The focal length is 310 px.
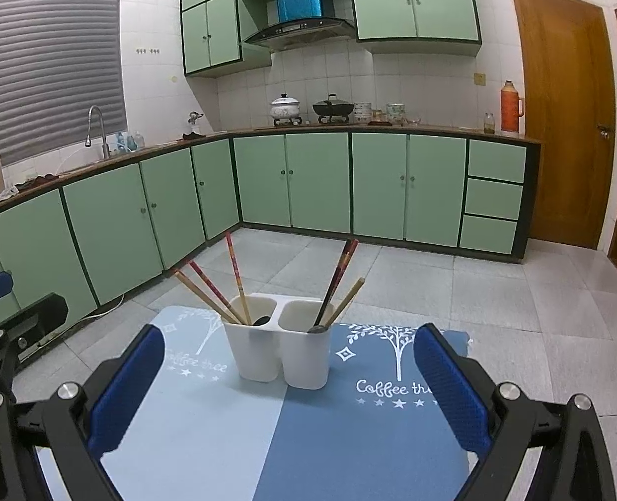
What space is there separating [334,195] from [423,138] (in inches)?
28.37

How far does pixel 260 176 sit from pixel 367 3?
1.49 meters

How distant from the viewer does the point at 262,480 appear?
0.29 metres

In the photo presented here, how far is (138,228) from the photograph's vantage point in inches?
60.85

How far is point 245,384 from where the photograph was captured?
1.444ft

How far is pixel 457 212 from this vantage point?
5.669 feet

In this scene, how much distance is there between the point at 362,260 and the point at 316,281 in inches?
14.24

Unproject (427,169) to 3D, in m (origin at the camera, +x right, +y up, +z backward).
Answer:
(0.725, 0.484, -1.701)

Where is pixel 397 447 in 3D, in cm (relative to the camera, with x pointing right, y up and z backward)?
(12.0, -25.7, -32.6)

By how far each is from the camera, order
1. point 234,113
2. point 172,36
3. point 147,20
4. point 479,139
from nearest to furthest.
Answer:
1. point 479,139
2. point 147,20
3. point 172,36
4. point 234,113

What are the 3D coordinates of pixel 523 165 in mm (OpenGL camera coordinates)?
(1275, 486, -1409)

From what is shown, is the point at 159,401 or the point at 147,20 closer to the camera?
the point at 159,401

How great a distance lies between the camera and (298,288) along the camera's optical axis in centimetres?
164.1

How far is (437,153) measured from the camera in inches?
64.22

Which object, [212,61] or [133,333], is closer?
[133,333]

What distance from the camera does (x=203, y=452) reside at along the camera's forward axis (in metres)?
0.32

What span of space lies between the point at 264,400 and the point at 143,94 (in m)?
2.42

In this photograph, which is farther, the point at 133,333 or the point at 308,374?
the point at 133,333

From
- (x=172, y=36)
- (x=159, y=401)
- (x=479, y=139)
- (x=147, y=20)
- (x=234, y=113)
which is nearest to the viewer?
(x=159, y=401)

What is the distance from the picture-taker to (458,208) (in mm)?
1711

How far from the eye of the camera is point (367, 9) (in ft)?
4.77

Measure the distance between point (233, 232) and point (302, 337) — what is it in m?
2.16

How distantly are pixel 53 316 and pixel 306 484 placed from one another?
1.080 feet
